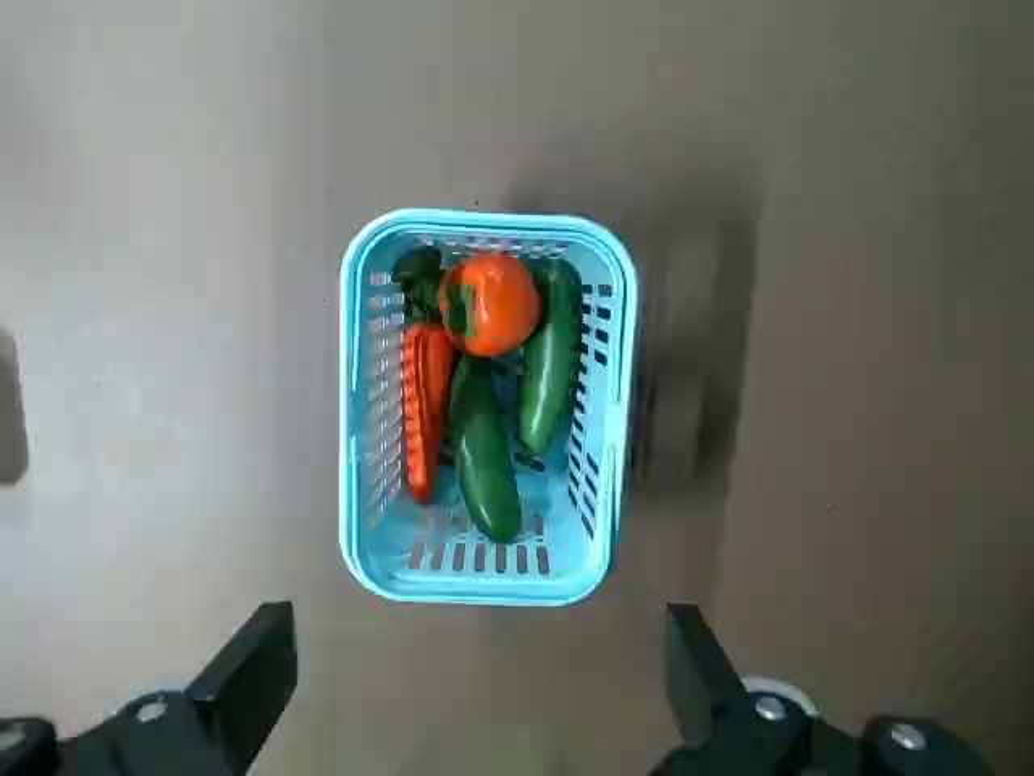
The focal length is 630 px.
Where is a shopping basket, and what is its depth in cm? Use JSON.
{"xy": [469, 586], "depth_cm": 44.9}
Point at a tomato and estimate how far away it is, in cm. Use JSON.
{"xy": [487, 303], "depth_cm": 48.7}
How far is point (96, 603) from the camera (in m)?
0.606
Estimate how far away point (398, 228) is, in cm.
41.4
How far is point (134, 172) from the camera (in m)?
0.537
